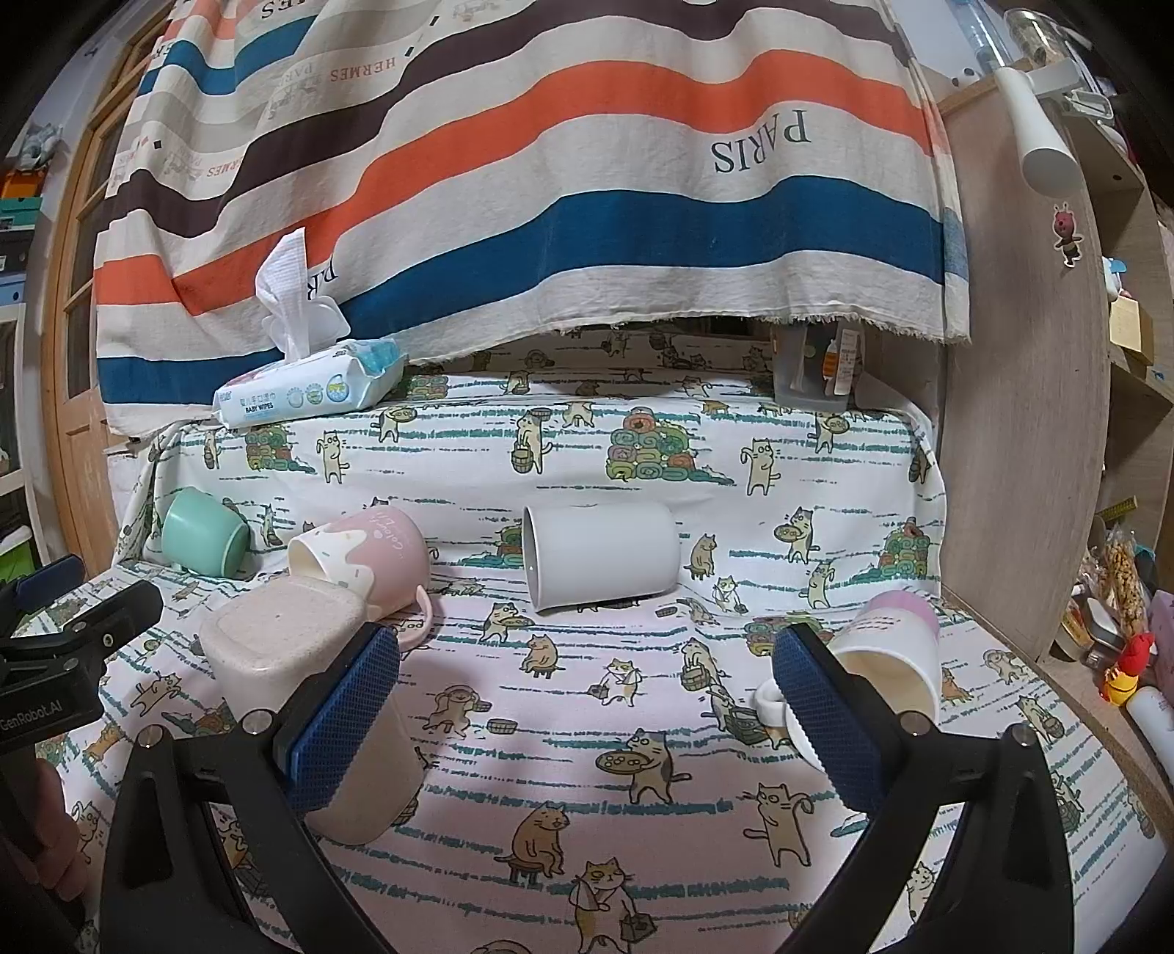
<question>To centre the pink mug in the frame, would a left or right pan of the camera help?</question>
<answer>left</answer>
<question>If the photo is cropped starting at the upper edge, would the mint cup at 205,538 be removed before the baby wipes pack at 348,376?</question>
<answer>no</answer>
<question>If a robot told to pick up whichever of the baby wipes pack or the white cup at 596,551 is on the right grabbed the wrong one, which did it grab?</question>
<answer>the baby wipes pack</answer>
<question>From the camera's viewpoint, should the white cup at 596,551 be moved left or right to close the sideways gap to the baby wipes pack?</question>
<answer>left</answer>
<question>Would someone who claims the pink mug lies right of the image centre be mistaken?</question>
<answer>yes</answer>
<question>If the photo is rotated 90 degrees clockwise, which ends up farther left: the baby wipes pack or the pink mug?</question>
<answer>the pink mug</answer>
